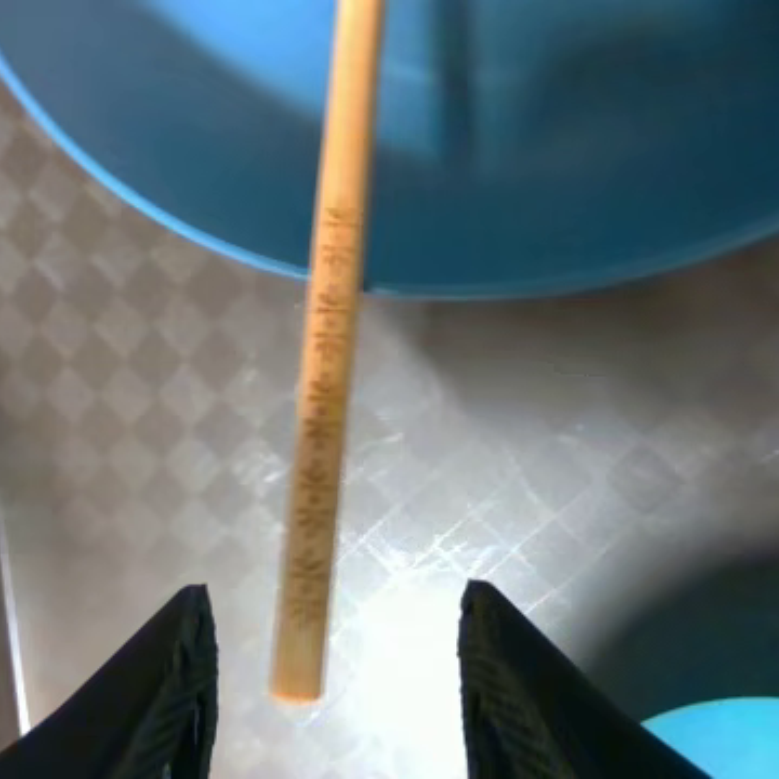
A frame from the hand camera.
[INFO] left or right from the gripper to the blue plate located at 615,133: Right
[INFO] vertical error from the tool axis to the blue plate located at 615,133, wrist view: Up: 0.06 meters
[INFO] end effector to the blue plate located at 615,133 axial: 0.07 meters
